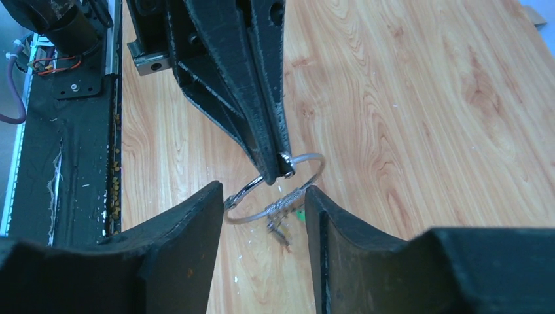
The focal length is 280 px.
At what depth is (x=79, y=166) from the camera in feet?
1.266

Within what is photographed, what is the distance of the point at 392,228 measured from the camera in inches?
14.38

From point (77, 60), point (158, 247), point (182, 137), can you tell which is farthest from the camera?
point (77, 60)

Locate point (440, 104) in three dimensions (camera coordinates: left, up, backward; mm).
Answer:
(-256, 78, -431)

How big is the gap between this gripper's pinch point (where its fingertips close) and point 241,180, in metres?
0.239

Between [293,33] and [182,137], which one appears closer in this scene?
[182,137]

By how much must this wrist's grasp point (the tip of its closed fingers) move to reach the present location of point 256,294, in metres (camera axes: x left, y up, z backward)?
(0.015, -0.149, -0.187)

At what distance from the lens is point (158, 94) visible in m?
0.429

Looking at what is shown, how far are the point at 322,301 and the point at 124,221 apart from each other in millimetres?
344

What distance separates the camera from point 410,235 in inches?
14.28

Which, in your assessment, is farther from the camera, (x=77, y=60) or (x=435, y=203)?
(x=77, y=60)

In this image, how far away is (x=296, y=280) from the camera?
13.46 inches

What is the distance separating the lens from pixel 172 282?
0.076m

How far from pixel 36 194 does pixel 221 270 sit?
0.268m

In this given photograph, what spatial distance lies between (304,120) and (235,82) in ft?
0.997

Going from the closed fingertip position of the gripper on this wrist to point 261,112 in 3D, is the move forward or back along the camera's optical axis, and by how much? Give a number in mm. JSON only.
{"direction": "back", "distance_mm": 19}

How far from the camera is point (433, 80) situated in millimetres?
446

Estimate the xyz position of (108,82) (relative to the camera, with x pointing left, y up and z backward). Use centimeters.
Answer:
(25.7, 11.3, -43.3)

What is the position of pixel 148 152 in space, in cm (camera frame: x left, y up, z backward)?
(17.8, 0.4, -39.6)

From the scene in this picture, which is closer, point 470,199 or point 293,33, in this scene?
point 470,199

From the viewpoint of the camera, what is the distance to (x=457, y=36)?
47.7 centimetres

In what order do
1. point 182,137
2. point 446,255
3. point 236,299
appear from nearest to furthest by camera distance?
point 446,255
point 236,299
point 182,137

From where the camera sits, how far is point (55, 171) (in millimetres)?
380

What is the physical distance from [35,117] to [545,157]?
74.5 centimetres

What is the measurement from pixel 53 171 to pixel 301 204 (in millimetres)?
341

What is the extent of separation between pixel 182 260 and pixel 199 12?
86 millimetres

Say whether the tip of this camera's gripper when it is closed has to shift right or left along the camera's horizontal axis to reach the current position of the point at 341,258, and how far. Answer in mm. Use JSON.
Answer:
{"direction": "right", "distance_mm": 22}
